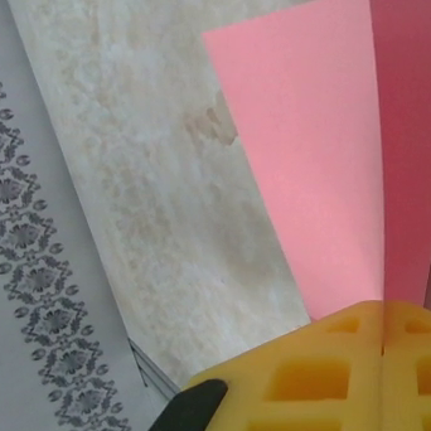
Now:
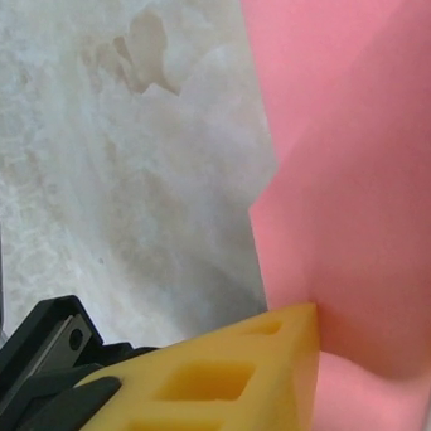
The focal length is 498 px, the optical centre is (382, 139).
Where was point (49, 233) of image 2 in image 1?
[181, 270]
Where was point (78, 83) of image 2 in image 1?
[186, 148]
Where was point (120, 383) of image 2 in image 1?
on the gripper
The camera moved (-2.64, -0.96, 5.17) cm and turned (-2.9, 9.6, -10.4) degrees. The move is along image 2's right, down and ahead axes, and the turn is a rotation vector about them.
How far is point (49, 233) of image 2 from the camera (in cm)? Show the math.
In image 1: (181, 270)
Lens distortion: too large to triangulate
Depth ≈ 28.4 cm
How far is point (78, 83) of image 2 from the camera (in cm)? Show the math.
In image 1: (186, 148)
Lens distortion: small
Corrected for the turn = (186, 148) rotated by (2.9, -9.6, 10.4) degrees = (86, 76)
Shift in x = 86 - 78 = 8 px, too small to triangulate
Depth ≈ 20.7 cm
